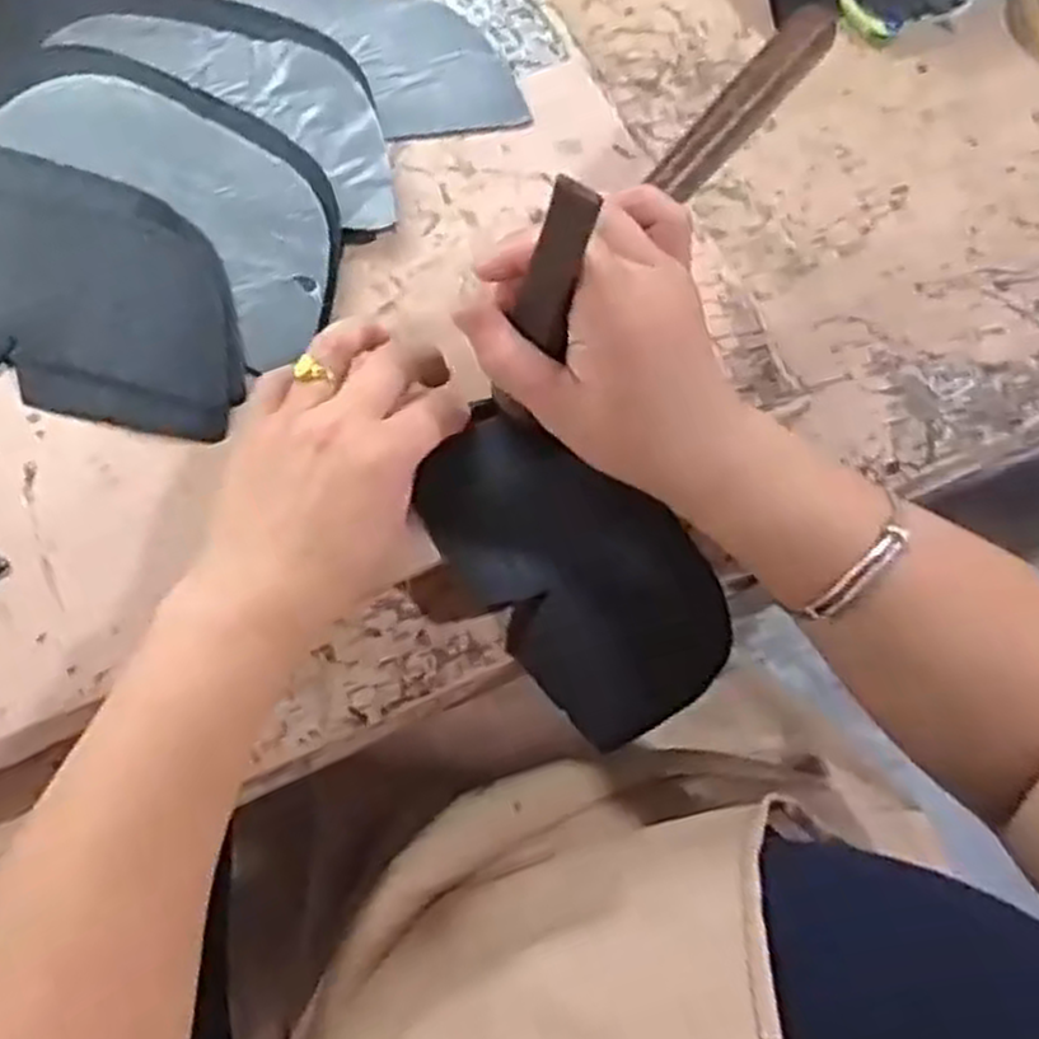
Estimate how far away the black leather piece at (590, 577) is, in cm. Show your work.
Edges: (457, 432), (693, 702)
Physical size: about 15.4 cm
Size in the image = sqrt((693 - 457)^2 + (702 - 432)^2) = 359 px
Focal length: about 1010 px
Distance from the camera = focal length * physical size / size in the image = 1010 * 15.4 / 359 = 43.3 cm
